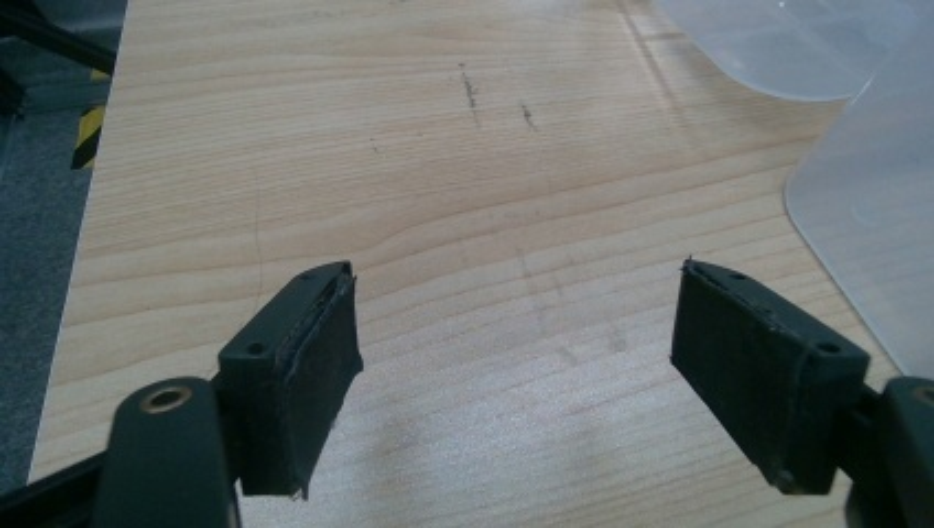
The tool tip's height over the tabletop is 0.034 metres.
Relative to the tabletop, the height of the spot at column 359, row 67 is 0.000 metres.
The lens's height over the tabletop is 0.133 metres.
